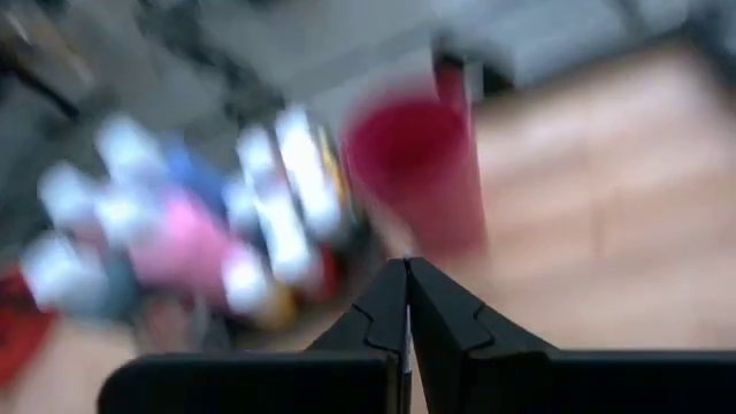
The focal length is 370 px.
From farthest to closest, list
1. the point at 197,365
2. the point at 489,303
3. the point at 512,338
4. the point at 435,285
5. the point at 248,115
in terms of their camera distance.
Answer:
the point at 248,115
the point at 489,303
the point at 435,285
the point at 512,338
the point at 197,365

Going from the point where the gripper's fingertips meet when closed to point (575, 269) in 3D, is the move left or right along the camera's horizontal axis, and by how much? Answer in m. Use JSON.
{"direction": "right", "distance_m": 0.129}

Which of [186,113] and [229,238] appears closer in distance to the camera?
[229,238]

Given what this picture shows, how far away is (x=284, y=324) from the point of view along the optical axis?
0.269 m

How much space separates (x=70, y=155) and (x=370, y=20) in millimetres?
2126

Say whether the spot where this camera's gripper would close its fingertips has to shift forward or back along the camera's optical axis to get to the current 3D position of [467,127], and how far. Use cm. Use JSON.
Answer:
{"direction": "forward", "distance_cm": 8.3}

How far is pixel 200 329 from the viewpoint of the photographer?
0.268 metres

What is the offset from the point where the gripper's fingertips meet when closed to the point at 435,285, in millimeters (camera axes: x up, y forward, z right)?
(1, -26, 3)

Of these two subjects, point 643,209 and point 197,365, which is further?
point 643,209

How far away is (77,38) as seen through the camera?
3305 mm

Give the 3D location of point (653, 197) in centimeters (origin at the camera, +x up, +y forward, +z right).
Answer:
(0.7, 26.3, 19.8)

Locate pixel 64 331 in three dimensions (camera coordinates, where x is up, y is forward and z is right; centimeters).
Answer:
(-14.3, 42.4, -35.9)

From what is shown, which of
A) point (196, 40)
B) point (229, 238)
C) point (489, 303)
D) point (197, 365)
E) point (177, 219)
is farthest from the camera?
point (196, 40)

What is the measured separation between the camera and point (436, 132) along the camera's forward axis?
0.724 ft

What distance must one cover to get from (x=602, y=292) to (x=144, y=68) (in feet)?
10.266

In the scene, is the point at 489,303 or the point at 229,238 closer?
the point at 229,238

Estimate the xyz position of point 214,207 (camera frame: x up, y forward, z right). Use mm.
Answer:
(0, 264, -115)

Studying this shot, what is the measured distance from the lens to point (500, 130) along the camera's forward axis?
1.092 ft

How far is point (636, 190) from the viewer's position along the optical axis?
26.9 centimetres

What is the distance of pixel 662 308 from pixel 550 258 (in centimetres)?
7.1

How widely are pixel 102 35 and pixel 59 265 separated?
394.2cm

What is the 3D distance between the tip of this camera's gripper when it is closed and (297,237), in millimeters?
135

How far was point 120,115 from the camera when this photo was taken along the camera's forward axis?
95.04 inches

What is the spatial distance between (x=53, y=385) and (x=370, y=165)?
432mm

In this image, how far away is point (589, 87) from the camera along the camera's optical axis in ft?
1.049

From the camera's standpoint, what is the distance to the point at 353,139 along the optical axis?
0.732 ft

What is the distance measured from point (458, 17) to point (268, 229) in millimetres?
1756
